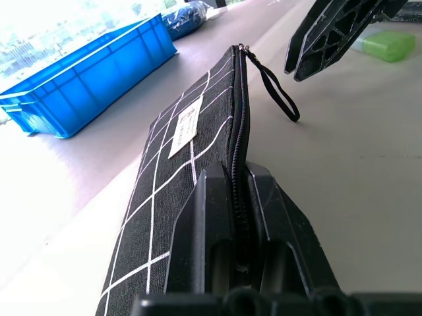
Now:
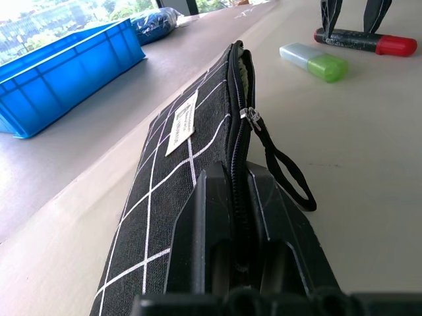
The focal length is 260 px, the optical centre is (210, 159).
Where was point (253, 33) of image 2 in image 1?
[289, 18]
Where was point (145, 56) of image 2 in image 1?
[177, 51]
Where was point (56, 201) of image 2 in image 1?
[98, 200]
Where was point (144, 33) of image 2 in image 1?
[174, 28]
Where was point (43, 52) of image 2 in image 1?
[79, 54]
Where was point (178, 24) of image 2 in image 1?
[207, 17]
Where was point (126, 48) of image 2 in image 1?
[158, 44]
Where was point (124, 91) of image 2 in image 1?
[158, 87]
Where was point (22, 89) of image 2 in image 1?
[61, 89]
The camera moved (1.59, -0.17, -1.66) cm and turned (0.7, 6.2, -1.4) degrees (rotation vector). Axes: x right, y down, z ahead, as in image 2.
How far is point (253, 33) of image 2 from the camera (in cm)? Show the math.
Same point in image 1: (289, 18)
Lens distortion: small
With the camera's turn undone = (289, 18) rotated by (-0.7, -6.2, 1.4) degrees = (262, 27)
Parallax in x = 262 - 253 = 9 px, too small to triangulate
Depth by eye ≈ 45.1 cm
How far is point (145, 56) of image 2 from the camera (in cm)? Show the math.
Same point in image 1: (177, 51)
Lens distortion: small
With the camera's turn undone = (177, 51) rotated by (-0.7, -6.2, 1.4) degrees = (151, 52)
Parallax in x = 151 - 145 = 6 px, too small to triangulate
Depth by eye ≈ 54.1 cm
